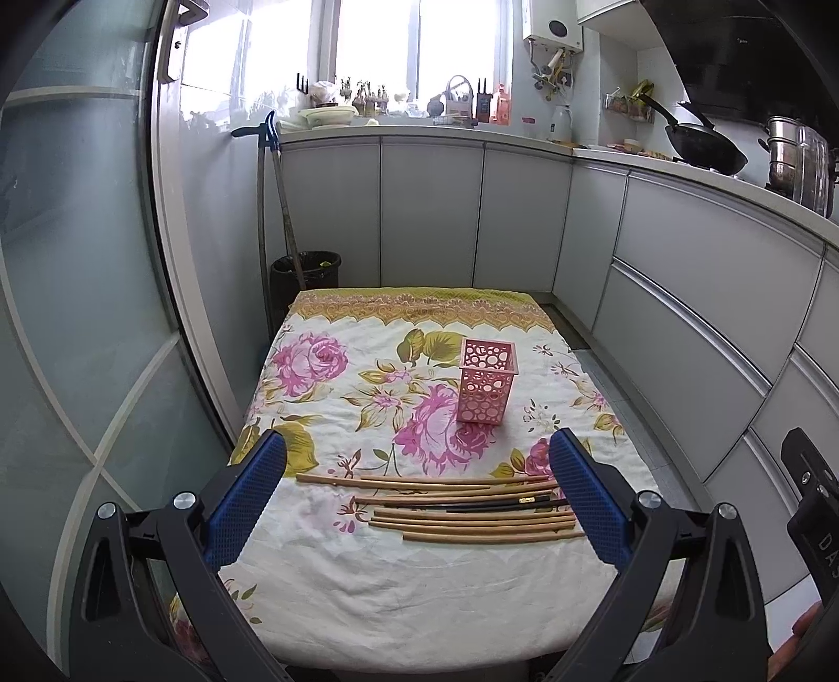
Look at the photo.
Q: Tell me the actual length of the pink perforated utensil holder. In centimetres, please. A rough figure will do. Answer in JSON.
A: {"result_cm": 12}
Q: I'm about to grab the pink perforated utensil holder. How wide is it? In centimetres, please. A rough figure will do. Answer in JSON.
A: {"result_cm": 7}
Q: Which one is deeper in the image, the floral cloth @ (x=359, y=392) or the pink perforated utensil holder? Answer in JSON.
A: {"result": "floral cloth"}
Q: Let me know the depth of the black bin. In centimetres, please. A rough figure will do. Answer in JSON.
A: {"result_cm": 101}
